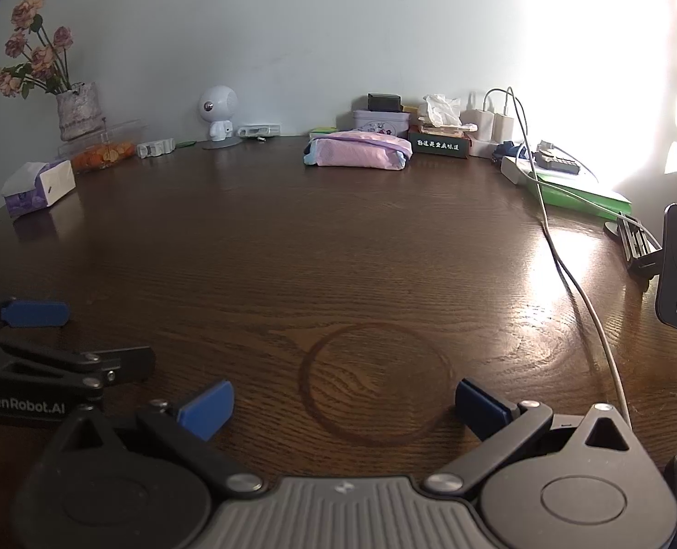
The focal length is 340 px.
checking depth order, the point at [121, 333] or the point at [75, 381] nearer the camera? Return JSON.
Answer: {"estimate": "point at [75, 381]"}
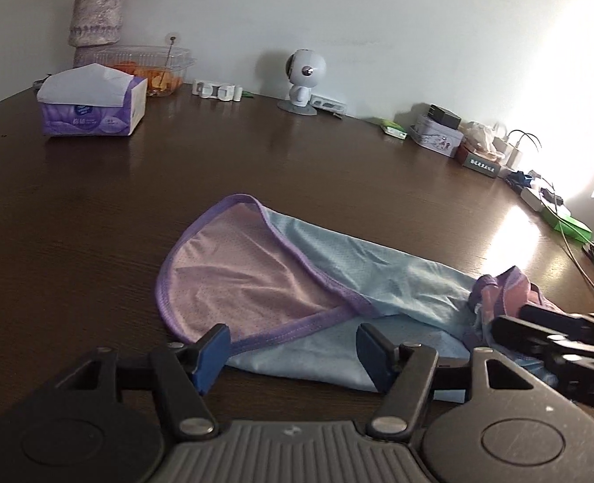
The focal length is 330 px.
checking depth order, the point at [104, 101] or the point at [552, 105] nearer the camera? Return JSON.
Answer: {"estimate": "point at [104, 101]"}
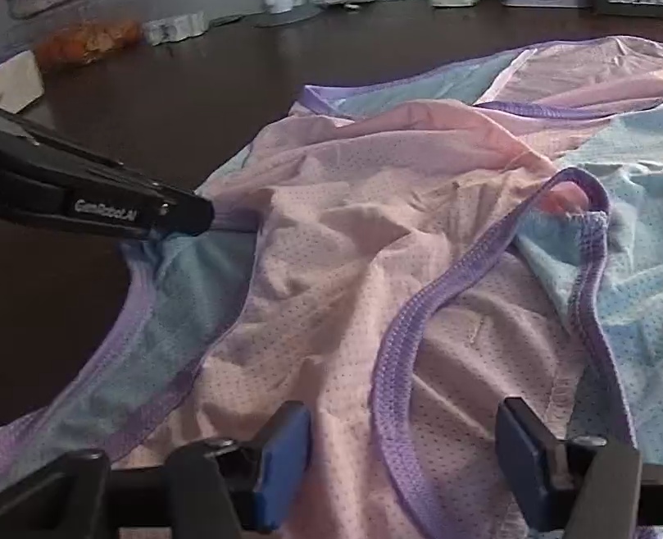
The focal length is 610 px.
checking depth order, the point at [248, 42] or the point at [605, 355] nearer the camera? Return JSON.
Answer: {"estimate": "point at [605, 355]"}
